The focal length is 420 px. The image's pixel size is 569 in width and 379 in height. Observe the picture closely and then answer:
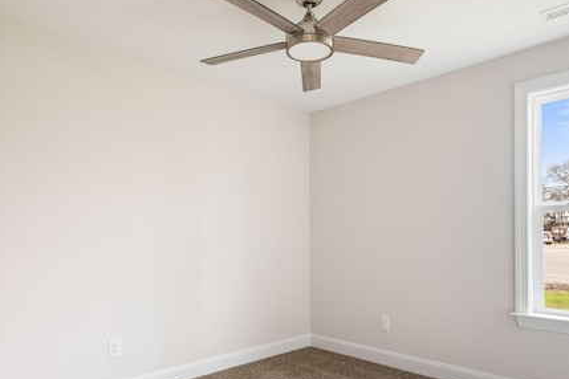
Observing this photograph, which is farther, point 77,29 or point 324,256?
point 324,256

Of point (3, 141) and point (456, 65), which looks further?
point (456, 65)

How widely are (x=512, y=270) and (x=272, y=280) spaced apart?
2134 mm

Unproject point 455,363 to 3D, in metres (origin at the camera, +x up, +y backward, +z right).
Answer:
(-1.37, -3.14, 1.35)

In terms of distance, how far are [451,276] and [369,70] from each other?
5.76 ft

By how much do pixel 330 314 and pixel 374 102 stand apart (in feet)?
6.89

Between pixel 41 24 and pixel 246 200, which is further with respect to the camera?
pixel 246 200

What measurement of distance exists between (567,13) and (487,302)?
6.41 ft

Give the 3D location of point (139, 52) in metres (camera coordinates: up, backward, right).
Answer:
(0.97, -3.18, -1.02)

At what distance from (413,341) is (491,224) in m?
1.19

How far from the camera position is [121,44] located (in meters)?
3.06

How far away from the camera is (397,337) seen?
3.56 m

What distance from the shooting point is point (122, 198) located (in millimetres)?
3149

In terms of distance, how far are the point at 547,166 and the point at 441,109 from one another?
92 centimetres

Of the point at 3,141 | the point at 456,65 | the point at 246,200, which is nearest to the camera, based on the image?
the point at 3,141

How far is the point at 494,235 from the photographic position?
3001 mm

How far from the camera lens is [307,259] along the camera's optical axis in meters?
4.40

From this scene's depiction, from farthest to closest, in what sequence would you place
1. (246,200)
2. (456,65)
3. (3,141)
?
(246,200) → (456,65) → (3,141)

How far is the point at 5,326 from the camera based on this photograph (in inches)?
102

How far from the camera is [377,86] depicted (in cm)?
373

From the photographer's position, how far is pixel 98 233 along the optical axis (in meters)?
3.01

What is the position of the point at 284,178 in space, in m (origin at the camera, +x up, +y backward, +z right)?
(0.10, -4.27, 0.01)

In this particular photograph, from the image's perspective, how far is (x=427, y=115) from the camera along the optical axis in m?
3.49
